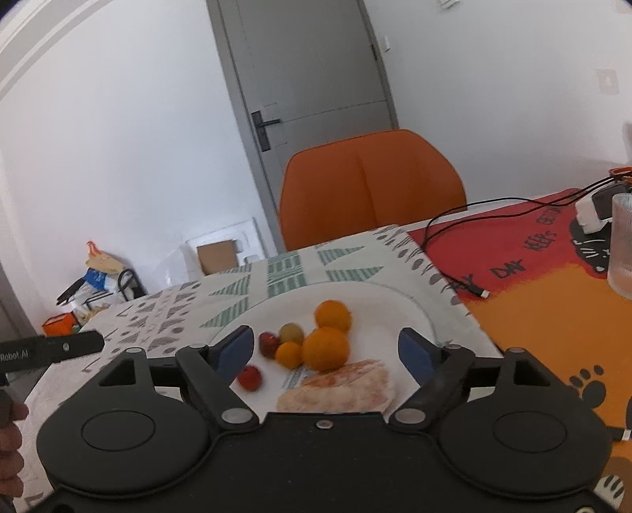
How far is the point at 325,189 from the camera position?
28.41 inches

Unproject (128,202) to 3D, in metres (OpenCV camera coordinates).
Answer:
(-1.231, -0.368, 1.532)

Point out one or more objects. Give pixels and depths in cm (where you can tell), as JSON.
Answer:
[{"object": "smaller orange fruit", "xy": [288, 354], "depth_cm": 25.3}, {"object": "white charger", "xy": [589, 213]}, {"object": "black cable", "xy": [454, 221]}, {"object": "yellow-green fruit", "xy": [291, 332], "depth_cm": 27.3}, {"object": "patterned tablecloth", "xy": [284, 272], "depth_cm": 45.3}, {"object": "white plate", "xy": [402, 311], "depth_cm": 24.7}]

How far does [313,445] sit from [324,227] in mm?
675

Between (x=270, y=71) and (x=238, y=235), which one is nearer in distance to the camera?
(x=270, y=71)

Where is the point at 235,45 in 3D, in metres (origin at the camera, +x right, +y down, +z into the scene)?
(-0.500, -1.207, 1.271)

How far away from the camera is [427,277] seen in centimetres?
31.7

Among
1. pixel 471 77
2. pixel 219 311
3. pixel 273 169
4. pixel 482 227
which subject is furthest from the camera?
pixel 273 169

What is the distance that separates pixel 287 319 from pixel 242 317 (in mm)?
48

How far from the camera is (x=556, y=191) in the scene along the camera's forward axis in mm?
593

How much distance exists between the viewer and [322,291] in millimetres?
309

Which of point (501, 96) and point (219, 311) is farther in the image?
point (501, 96)

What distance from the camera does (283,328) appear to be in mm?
278

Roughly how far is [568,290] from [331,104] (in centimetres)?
155.0

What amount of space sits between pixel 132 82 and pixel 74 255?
127.7 centimetres

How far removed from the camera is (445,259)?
0.381 m

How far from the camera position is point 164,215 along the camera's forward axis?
5.259 feet

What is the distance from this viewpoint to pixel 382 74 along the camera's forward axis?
1.424 metres
